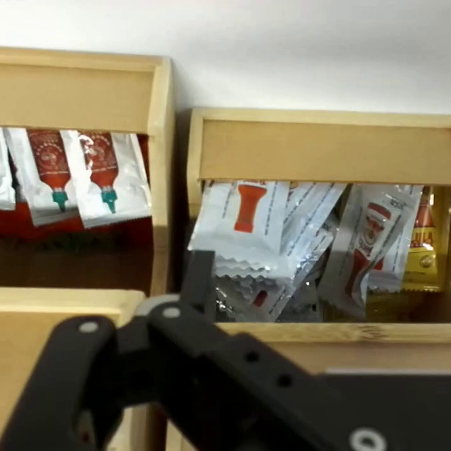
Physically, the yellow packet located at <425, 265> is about 0.065 m in length.
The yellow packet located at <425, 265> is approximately 0.022 m in width.
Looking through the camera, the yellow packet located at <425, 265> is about 0.279 m away.
